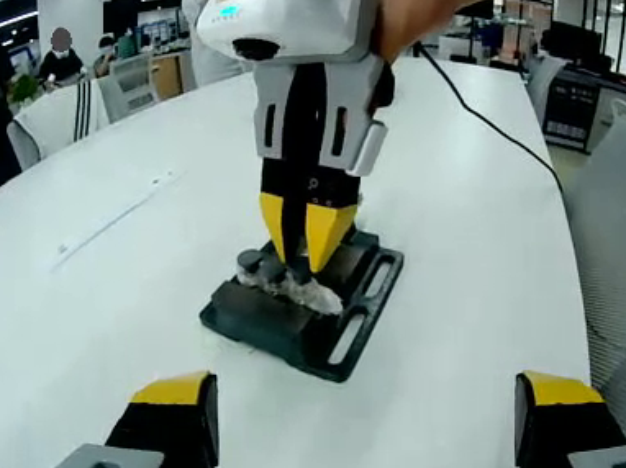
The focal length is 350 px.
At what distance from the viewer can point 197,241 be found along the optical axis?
1.270 feet

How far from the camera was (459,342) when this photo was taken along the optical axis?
0.802ft

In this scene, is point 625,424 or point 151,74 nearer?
point 625,424

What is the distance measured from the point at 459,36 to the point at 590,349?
212.98 inches

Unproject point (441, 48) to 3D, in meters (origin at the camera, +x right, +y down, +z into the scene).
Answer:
(1.857, -2.822, 4.438)

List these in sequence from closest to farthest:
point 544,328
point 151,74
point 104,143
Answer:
point 544,328, point 104,143, point 151,74

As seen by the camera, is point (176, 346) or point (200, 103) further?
point (200, 103)

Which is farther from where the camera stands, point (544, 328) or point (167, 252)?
point (167, 252)

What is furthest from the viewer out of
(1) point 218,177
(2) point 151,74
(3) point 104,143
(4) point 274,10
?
(2) point 151,74

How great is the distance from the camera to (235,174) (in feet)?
1.73

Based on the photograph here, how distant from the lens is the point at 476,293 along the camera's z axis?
0.28 meters

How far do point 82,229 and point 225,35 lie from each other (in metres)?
0.43

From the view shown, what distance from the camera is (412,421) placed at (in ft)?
0.65

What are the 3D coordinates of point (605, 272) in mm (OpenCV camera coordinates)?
(299, 42, 264)

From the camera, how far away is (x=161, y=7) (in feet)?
16.27

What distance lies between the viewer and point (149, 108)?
1.05 meters

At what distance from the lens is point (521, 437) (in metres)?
0.07

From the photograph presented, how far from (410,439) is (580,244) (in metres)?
0.32

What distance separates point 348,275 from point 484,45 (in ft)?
17.79

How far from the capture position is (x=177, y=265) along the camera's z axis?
352 mm

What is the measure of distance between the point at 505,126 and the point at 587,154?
2510 millimetres

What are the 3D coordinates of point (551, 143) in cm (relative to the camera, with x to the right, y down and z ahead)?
(202.9, -79.5, 240.9)

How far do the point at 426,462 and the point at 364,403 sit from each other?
0.06 meters
